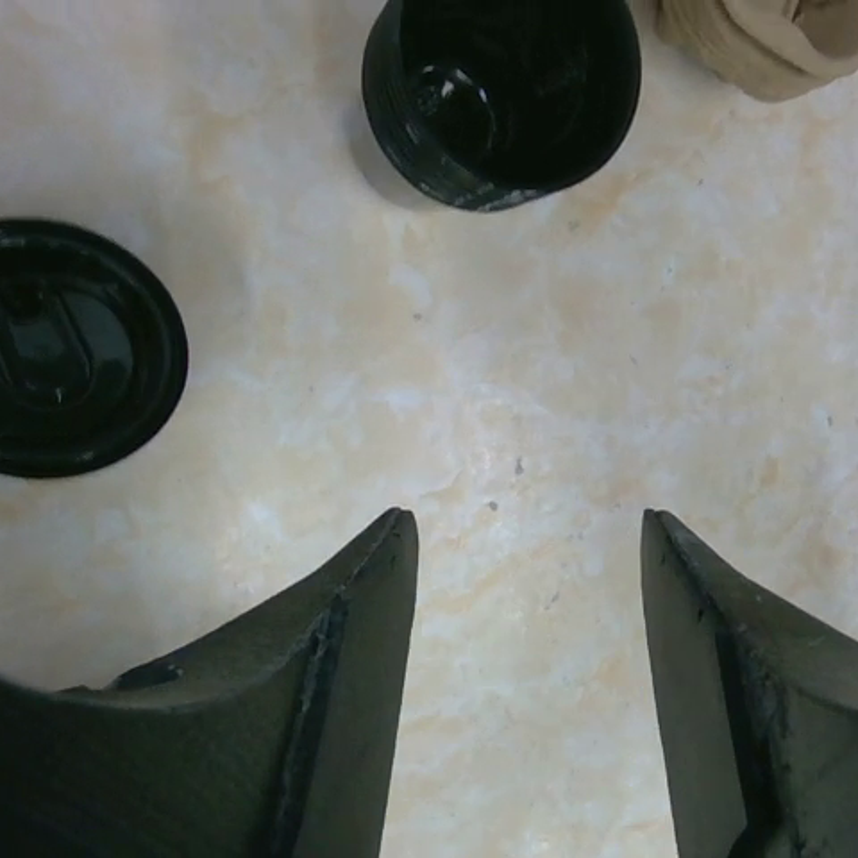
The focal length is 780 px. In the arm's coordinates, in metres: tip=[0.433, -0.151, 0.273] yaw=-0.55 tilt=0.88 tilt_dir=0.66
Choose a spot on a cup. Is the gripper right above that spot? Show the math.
Cup: pixel (501, 79)
Where the gripper would land: (322, 436)
Error right in the image: about 0.062 m
Error up in the image: about 0.154 m
Image right, in the arm's axes = (cos(yaw), sin(yaw)) = (cos(-0.55), sin(-0.55)) = (0.853, -0.523)
Image up, in the arm's axes = (-sin(yaw), cos(yaw)) = (0.523, 0.853)
Move = error right * image right + error up * image up = 0.062 * (0.853, -0.523) + 0.154 * (0.523, 0.853) = (0.133, 0.099) m
New position = tip + move = (0.433, -0.151) + (0.133, 0.099) = (0.566, -0.052) m
Distance to move = sqrt(0.133^2 + 0.099^2) = 0.166 m
Lined up (within 0.02 m)? 0.166 >= 0.02, so no
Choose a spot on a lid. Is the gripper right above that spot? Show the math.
Lid: pixel (33, 347)
Where the gripper would land: (322, 436)
Error right in the image: about -0.113 m
Error up in the image: about 0.040 m
Image right, in the arm's axes = (cos(yaw), sin(yaw)) = (cos(-0.55), sin(-0.55)) = (0.853, -0.523)
Image up, in the arm's axes = (-sin(yaw), cos(yaw)) = (0.523, 0.853)
Move = error right * image right + error up * image up = -0.113 * (0.853, -0.523) + 0.040 * (0.523, 0.853) = (-0.075, 0.093) m
New position = tip + move = (0.433, -0.151) + (-0.075, 0.093) = (0.358, -0.058) m
Distance to move = sqrt((-0.075)^2 + 0.093^2) = 0.119 m
Lined up (within 0.02 m)? 0.119 >= 0.02, so no
